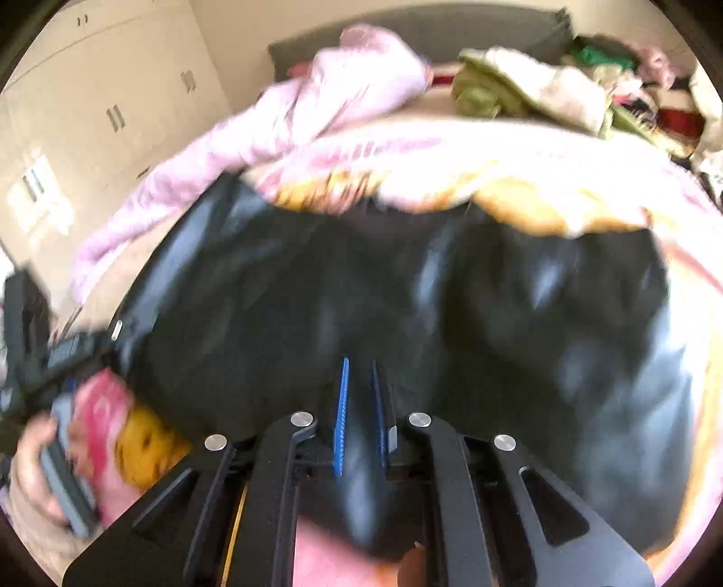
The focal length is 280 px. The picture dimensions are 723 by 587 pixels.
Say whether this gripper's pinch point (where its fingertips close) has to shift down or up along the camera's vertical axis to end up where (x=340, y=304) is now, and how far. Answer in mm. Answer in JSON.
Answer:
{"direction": "up", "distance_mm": 31}

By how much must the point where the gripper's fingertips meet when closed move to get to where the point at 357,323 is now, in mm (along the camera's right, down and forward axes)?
(-2, -19, 50)

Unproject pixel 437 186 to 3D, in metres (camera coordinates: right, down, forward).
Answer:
(0.103, -0.145, 0.337)

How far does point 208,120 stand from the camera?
1.893 m

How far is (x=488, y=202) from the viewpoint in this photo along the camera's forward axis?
292 millimetres

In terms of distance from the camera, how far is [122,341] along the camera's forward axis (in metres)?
0.169

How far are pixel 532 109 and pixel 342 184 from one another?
24.74 inches

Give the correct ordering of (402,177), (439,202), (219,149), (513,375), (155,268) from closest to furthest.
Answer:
(513,375) < (155,268) < (439,202) < (402,177) < (219,149)

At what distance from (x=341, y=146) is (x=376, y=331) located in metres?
0.485

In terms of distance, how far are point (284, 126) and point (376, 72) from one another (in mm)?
337

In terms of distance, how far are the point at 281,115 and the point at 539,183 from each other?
69.4 cm

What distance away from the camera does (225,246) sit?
24.7 cm

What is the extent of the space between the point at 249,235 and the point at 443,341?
20.7 cm

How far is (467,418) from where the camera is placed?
0.389 feet

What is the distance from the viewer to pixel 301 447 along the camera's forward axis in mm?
71

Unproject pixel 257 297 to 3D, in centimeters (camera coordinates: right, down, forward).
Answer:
(-8.3, 0.1, 21.8)

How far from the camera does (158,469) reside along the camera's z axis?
5.97 inches

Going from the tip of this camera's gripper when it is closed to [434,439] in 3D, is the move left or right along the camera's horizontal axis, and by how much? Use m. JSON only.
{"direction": "right", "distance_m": 0.019}

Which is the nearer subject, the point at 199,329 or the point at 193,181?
the point at 199,329

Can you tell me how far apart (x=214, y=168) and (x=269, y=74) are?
1907 mm

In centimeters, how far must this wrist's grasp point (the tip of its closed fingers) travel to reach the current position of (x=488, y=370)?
6.7

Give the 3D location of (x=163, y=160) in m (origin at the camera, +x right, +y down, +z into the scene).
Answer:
(-1.555, -1.084, 1.610)

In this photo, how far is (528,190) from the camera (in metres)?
0.291

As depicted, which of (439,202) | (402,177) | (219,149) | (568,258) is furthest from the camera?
(219,149)

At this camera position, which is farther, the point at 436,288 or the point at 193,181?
the point at 193,181

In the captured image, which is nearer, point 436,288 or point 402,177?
point 436,288

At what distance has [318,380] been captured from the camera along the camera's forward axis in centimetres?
16.4
